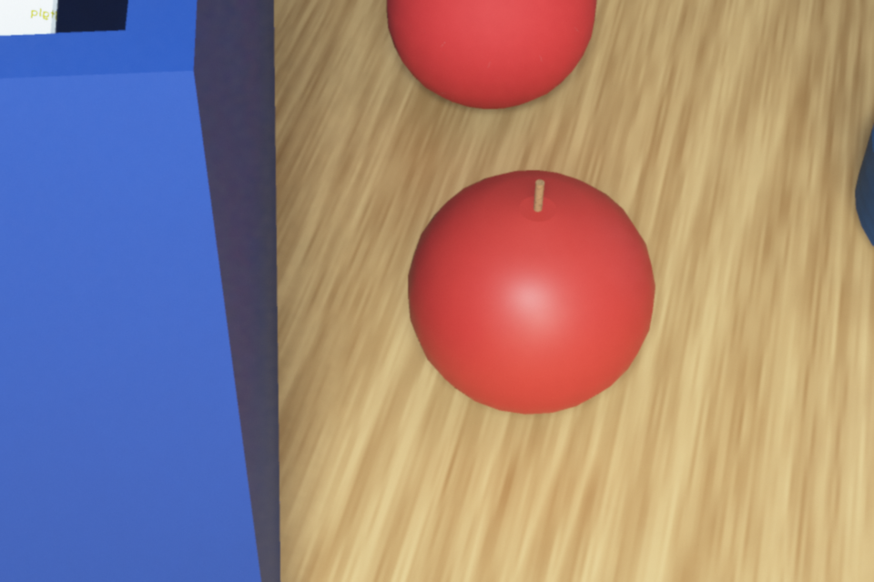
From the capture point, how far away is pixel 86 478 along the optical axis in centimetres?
29.8

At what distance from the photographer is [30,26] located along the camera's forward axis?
0.274m

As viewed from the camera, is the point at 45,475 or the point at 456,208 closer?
the point at 45,475

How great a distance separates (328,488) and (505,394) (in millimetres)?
61

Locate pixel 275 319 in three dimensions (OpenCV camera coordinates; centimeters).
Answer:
(-5.2, 0.9, 47.2)

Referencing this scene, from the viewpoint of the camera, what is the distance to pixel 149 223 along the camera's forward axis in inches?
9.78

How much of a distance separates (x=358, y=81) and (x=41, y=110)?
13.85 inches

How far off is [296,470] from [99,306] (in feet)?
0.630

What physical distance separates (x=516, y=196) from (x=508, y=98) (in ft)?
0.380

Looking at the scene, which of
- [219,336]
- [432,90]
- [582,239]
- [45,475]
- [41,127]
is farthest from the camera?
[432,90]

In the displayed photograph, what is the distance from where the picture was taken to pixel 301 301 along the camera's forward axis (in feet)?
1.621

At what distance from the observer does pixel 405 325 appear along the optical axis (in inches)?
19.19

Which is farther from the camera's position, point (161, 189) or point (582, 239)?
point (582, 239)

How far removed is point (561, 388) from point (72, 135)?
222 millimetres

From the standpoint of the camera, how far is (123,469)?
296mm

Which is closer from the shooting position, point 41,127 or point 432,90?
point 41,127

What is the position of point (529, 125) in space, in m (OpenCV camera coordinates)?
(0.035, -0.062, 0.558)

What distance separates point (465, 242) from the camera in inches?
16.70

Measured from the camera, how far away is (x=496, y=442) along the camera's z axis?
1.491ft

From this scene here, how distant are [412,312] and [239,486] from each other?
0.147m

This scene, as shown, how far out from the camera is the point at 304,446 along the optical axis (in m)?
0.452

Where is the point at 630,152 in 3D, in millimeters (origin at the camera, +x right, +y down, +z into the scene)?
(72, -52, 549)

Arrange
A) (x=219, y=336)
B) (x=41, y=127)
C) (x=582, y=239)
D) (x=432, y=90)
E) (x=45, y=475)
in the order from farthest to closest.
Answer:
1. (x=432, y=90)
2. (x=582, y=239)
3. (x=45, y=475)
4. (x=219, y=336)
5. (x=41, y=127)
